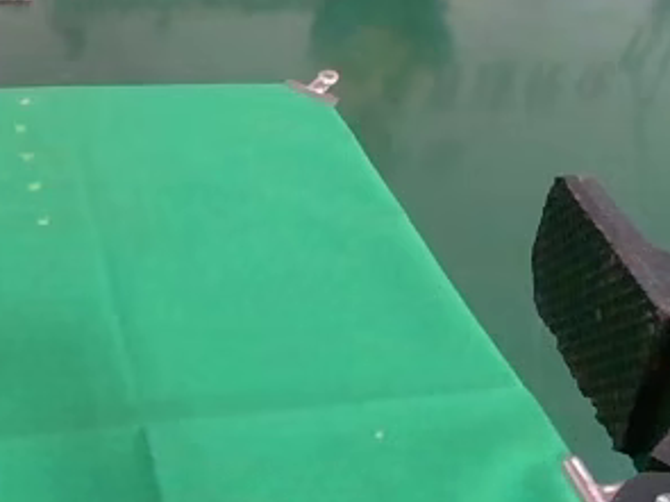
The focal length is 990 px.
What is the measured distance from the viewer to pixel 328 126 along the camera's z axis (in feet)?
4.219

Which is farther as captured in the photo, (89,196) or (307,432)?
(89,196)

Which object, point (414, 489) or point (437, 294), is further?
point (437, 294)

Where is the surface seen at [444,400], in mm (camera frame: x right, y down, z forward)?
(93, 132, 939)

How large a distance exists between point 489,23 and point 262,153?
2.630 m

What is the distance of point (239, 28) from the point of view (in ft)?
11.588

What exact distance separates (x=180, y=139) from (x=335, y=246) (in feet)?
0.894

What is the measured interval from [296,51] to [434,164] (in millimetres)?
768

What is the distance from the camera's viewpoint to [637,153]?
120.89 inches

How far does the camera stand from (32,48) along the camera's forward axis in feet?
10.856

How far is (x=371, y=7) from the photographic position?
3732 millimetres

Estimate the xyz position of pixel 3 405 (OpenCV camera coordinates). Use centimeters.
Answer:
(-29.7, 13.9, 86.9)

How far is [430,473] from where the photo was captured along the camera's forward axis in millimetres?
865

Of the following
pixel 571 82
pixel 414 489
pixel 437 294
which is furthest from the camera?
pixel 571 82

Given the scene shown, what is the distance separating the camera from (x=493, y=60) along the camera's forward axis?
346.8 centimetres

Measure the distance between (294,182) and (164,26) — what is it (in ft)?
8.146

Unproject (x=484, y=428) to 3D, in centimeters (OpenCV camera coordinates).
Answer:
(12.5, 15.2, 91.7)

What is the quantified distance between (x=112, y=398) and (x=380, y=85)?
251.4 centimetres

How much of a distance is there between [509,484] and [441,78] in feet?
8.554

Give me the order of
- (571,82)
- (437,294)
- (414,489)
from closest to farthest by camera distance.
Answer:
(414,489), (437,294), (571,82)

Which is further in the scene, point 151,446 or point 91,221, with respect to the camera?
point 91,221

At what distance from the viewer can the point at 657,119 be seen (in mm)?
3235

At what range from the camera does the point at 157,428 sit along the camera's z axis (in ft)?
2.857
